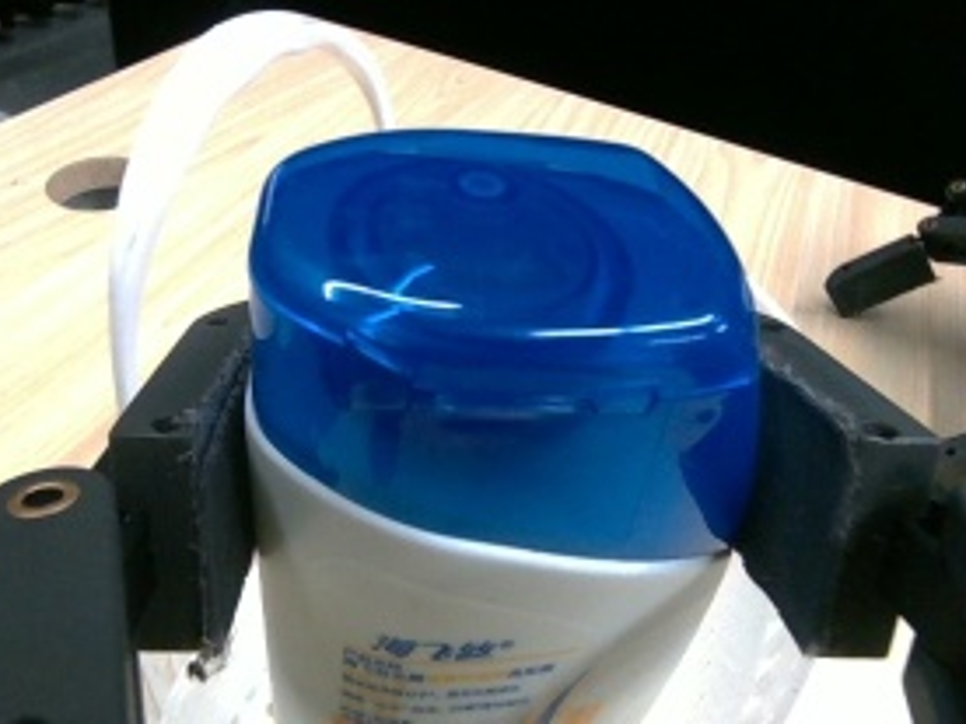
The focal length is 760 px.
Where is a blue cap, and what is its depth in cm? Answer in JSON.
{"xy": [505, 320], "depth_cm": 6.5}
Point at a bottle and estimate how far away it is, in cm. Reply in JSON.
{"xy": [502, 400], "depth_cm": 6.5}
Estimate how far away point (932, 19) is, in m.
0.686
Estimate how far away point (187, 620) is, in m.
0.075
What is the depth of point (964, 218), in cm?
30.8
